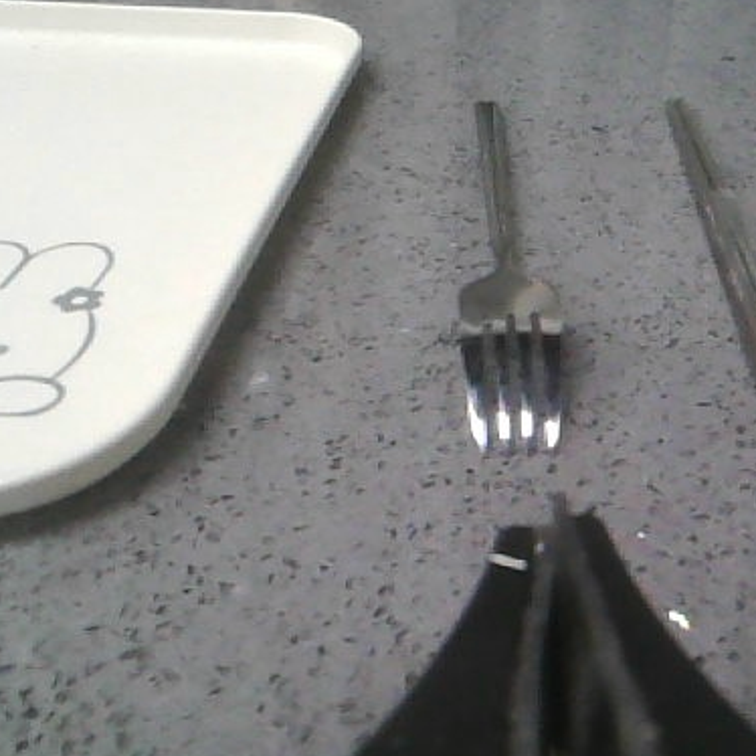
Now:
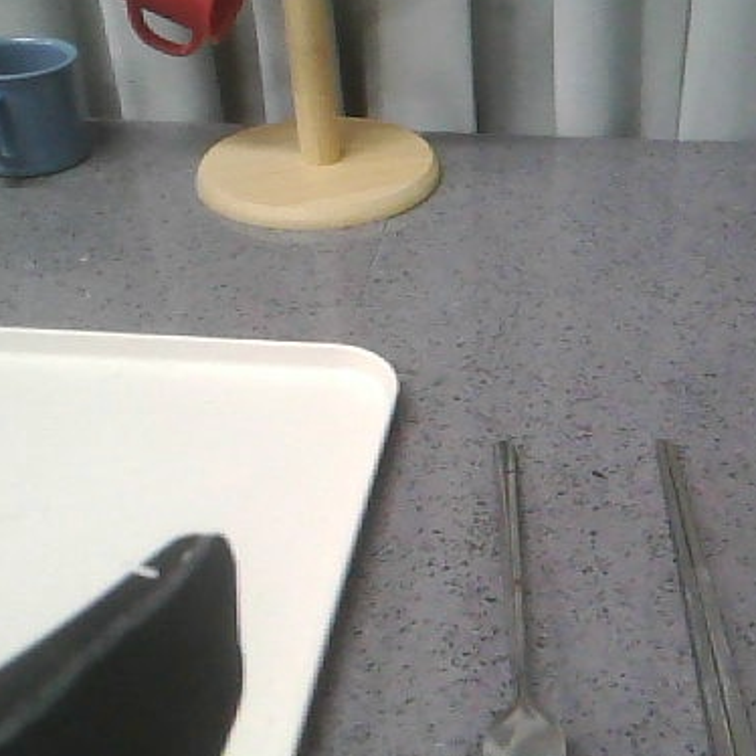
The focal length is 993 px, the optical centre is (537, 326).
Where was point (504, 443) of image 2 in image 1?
[486, 104]
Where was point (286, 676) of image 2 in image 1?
[216, 272]
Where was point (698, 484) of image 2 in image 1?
[716, 135]
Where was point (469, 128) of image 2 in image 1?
out of view
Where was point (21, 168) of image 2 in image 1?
out of view
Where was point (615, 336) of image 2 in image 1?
[616, 32]
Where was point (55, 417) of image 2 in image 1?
out of view
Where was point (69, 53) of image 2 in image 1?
out of view
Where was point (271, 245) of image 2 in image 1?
out of view
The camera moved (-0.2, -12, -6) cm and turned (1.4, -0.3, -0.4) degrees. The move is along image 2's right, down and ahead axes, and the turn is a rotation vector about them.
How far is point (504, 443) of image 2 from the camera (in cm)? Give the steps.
Match in image 1: (486, 104)
Lens distortion: small
Without the rotation = (486, 104) rotated by (-1.4, 0.3, 0.4) degrees = (493, 129)
Disparity in y = 129 - 443 = -314 px
Pixels from centre = 129 - 326 = -197 px
Depth = (focal length * move down - pixels from centre * move ahead) / disparity = (993 * (-12) - (-197) * (-6)) / (-314) = (-11916 - 1182) / (-314) = -13098 / (-314) = 41.7 cm
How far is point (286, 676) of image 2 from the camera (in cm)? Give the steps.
Match in image 1: (216, 272)
Lens distortion: small
Without the rotation = (216, 272) rotated by (-1.4, 0.3, 0.4) degrees = (222, 294)
Disparity in y = 294 - 676 = -382 px
Pixels from centre = 294 - 326 = -32 px
Depth = (focal length * move down - pixels from centre * move ahead) / disparity = (993 * (-12) - (-32) * (-6)) / (-382) = (-11916 - 192) / (-382) = -12108 / (-382) = 31.7 cm
